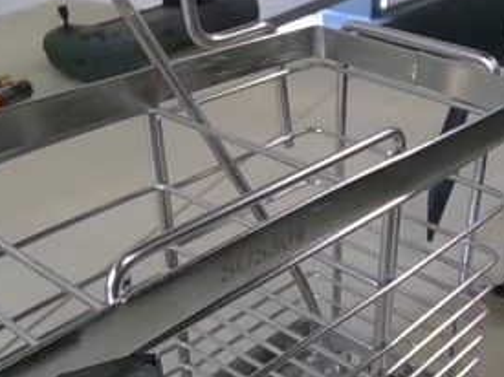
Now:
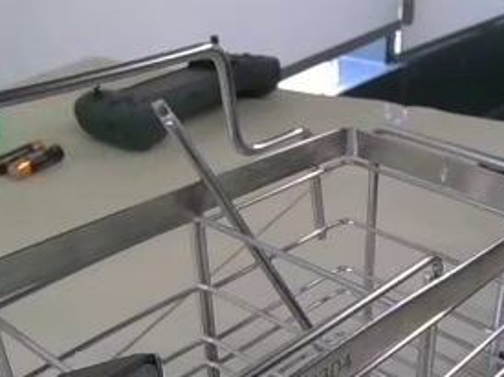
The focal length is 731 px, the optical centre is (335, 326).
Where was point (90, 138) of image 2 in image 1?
[60, 74]
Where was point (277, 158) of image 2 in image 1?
[238, 52]
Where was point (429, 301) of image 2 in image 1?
[391, 180]
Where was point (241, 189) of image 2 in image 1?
[199, 82]
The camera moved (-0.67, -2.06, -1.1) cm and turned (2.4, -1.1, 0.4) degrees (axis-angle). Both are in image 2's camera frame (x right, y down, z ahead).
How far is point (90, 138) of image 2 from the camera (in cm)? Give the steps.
In image 1: (60, 74)
Lens distortion: small
Without the rotation = (60, 74) rotated by (-2.4, 1.1, -0.4) degrees = (78, 111)
Disparity in y = 111 − 138 = -27 px
Pixels from centre = 111 − 326 = -215 px
Depth = (focal length × move down − pixels from centre × move ahead) ÷ disparity = (731 × (-2.06) − (-215) × (-1.1)) ÷ (-27) = (-1505.86 − 236.5) ÷ (-27) = -1742.36 ÷ (-27) = 64.5 cm
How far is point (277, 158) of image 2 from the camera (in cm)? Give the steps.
In image 1: (238, 52)
Lens distortion: small
Without the rotation = (238, 52) rotated by (-2.4, 1.1, -0.4) degrees = (252, 88)
Disparity in y = 88 − 158 = -70 px
Pixels from centre = 88 − 326 = -238 px
Depth = (focal length × move down − pixels from centre × move ahead) ÷ disparity = (731 × (-2.06) − (-238) × (-1.1)) ÷ (-70) = (-1505.86 − 261.8) ÷ (-70) = -1767.66 ÷ (-70) = 25.3 cm
